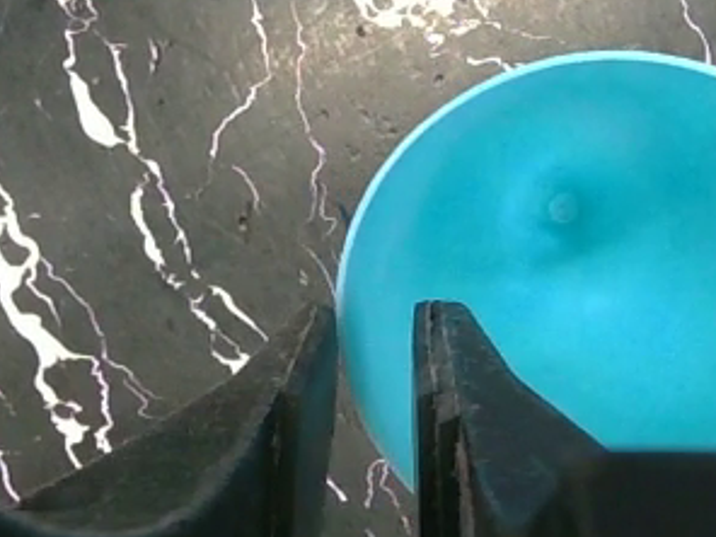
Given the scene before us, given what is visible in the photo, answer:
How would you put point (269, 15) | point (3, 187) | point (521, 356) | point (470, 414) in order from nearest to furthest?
point (470, 414), point (521, 356), point (269, 15), point (3, 187)

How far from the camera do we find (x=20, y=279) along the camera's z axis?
1.076 feet

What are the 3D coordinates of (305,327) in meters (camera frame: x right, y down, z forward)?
(-0.007, 0.008, 0.130)

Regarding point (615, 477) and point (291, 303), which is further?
point (291, 303)

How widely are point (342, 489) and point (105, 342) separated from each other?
0.309 feet

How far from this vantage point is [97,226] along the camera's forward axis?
1.051ft

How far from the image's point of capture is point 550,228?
0.20 m

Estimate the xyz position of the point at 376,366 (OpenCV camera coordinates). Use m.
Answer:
(0.003, 0.016, 0.159)

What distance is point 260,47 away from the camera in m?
0.30

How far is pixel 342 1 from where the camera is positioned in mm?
294

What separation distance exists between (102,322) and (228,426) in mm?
246

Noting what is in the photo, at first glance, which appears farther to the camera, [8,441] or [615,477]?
[8,441]

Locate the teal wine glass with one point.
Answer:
[642, 274]

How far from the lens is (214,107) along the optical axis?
30.7 cm

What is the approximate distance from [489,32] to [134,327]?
6.00 inches

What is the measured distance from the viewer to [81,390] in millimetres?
334

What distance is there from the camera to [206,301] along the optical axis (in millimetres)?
321

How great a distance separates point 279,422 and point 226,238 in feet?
0.73
